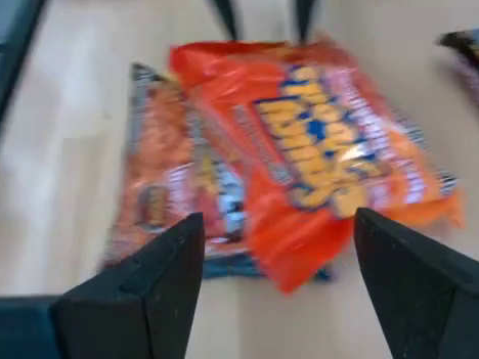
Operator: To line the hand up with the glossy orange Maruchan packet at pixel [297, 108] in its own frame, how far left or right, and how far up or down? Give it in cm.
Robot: Go 1.8 centimeters right and 2.7 centimeters up.
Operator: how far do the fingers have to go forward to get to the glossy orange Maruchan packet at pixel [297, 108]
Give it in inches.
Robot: Roughly 3.1 inches ahead of the tips.
